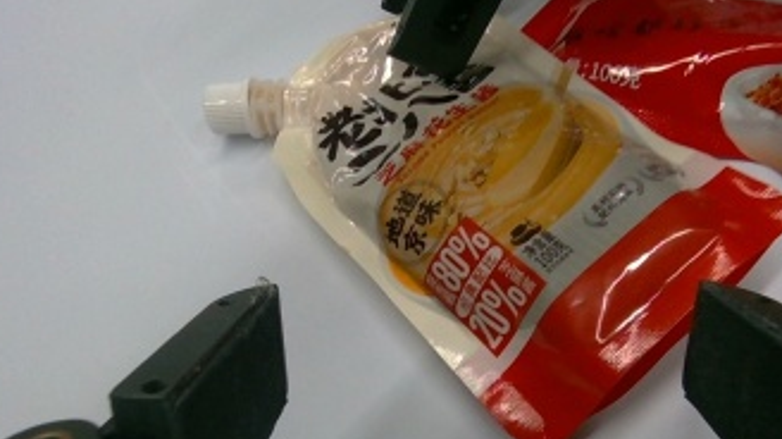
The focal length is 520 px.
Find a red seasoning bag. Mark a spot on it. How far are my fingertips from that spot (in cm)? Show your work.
Where the fingertips would meet: at (476, 315), depth ≈ 11.4 cm
Red seasoning bag: at (537, 227), depth ≈ 12.5 cm
Forward = object depth − fingertip depth = 12.5 − 11.4 = 1.1 cm
Right of the fingertips ≈ 1.6 cm
Down from the fingertips ≈ -2.0 cm
Distance = √(forward² + right² + down²) = √(1.1² + 1.6² + (-2.0)²) = 2.8 cm
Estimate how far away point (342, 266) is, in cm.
15.7
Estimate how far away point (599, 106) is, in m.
0.15
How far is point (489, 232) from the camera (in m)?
0.13
